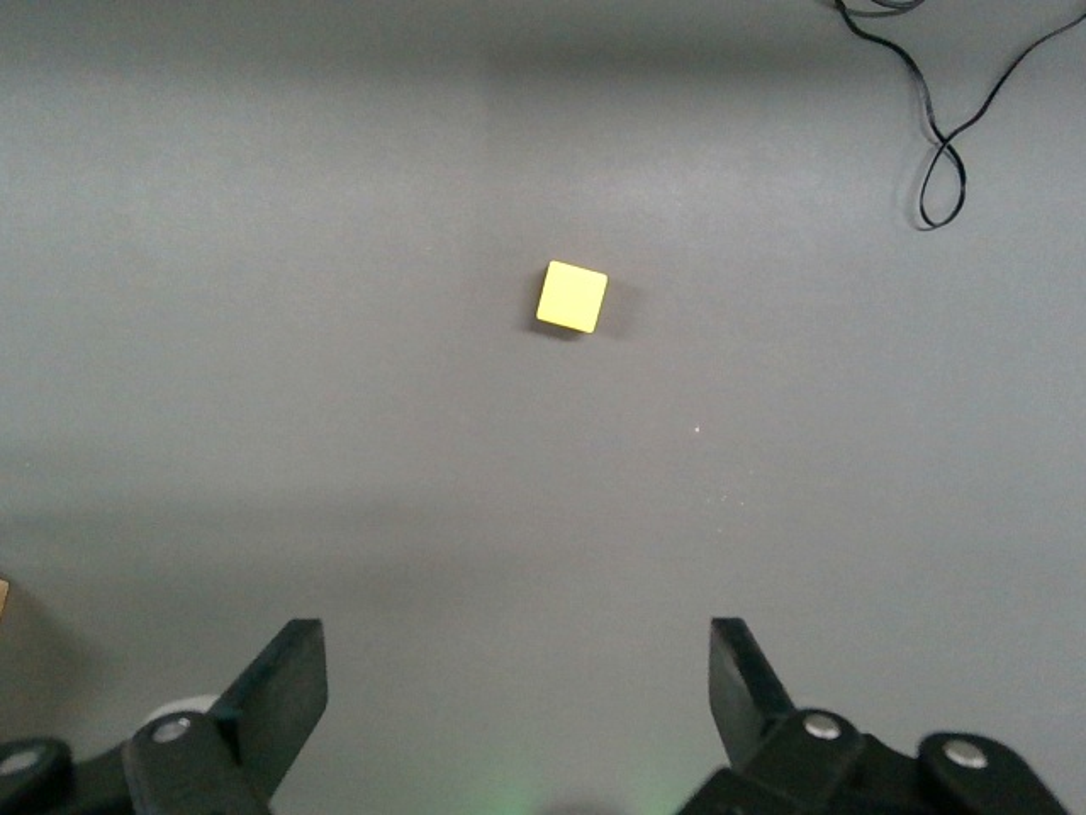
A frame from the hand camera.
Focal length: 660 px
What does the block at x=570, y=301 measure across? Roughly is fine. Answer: 50mm.
